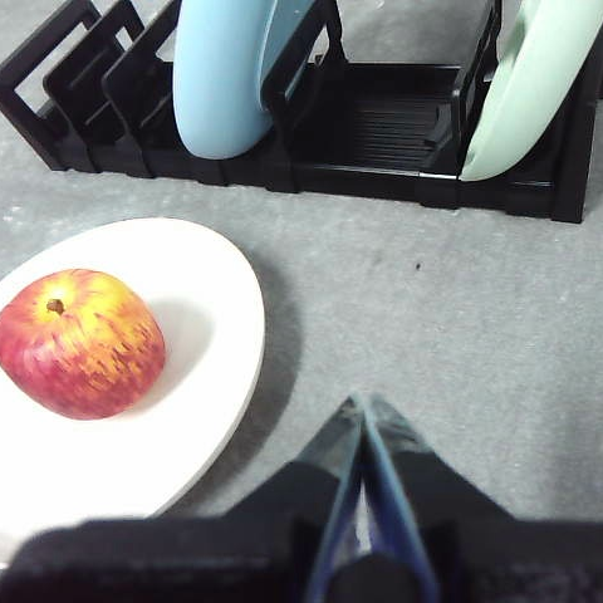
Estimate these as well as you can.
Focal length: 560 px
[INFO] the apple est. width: 7.6 cm
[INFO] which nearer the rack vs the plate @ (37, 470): the plate
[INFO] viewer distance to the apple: 25.7 cm
